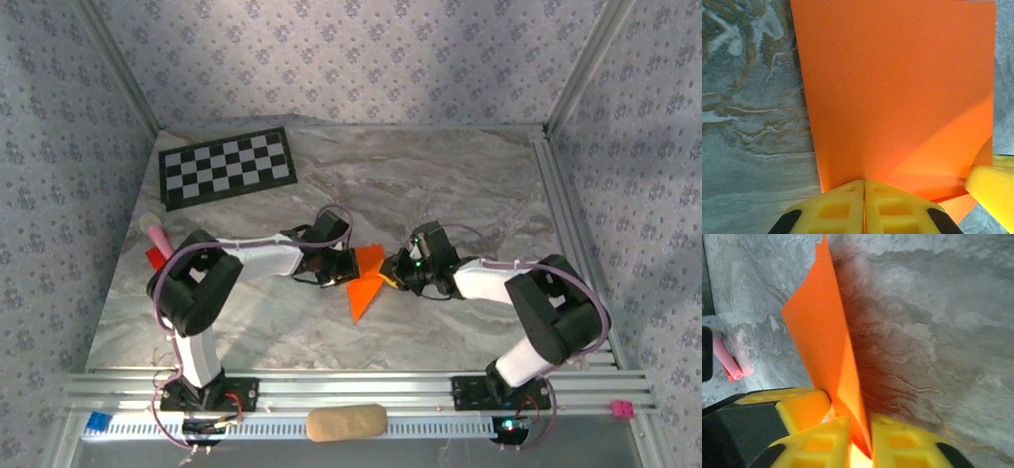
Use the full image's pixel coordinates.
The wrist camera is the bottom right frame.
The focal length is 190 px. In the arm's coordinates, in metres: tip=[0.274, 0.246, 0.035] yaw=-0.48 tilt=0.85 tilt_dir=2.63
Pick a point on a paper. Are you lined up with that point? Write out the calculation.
Paper: at (824, 331)
Spot straight below the gripper: (887, 405)
Offset right in the picture ≈ -0.050 m
Offset up in the picture ≈ 0.033 m
Picture right, in the arm's axes = (cos(yaw), sin(yaw)) = (cos(-0.48), sin(-0.48)) = (0.887, -0.462)
Picture up, in the arm's axes = (-sin(yaw), cos(yaw)) = (0.462, 0.887)
Move = offset right · picture right + offset up · picture up = -0.050 · (0.887, -0.462) + 0.033 · (0.462, 0.887) = (-0.029, 0.052) m
Target = tip + move = (0.274, 0.246) + (-0.029, 0.052) = (0.245, 0.298) m
Distance to move = √((-0.029)² + 0.052²) = 0.060 m
Lined up (within 0.02 m)? 0.060 ≥ 0.02, so no
